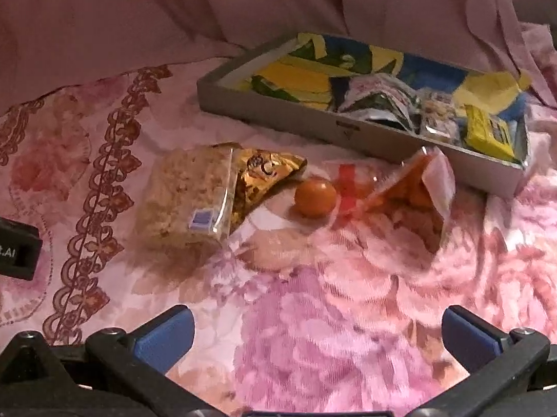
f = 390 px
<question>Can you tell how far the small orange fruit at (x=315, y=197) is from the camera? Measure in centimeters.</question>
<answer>30.6 centimeters</answer>
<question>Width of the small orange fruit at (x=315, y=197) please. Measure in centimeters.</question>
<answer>3.4 centimeters</answer>
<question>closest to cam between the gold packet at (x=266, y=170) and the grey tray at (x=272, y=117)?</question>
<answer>The gold packet</answer>
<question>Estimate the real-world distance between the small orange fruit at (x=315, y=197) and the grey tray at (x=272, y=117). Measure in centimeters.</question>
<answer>12.5 centimeters</answer>
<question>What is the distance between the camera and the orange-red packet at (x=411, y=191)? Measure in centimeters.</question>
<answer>30.7 centimeters</answer>
